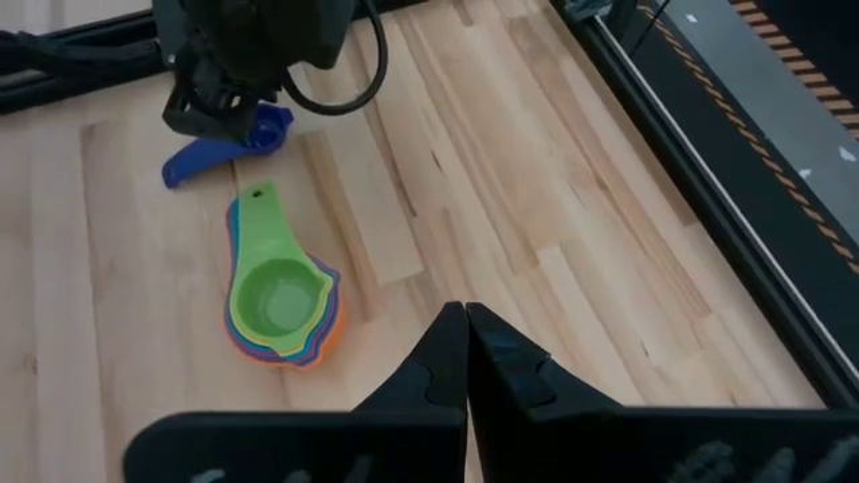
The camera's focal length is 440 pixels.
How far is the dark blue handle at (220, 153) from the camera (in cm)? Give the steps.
Actual size: about 13.2 cm
Endpoints: (165, 183), (291, 115)
Size in the image = sqrt((291 - 165)^2 + (183 - 115)^2) = 143 px
Depth = focal length * actual size / size in the image = 440 * 13.2 / 143 = 40.6 cm
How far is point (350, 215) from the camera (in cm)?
39.8
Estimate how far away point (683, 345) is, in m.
0.355
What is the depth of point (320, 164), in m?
0.419
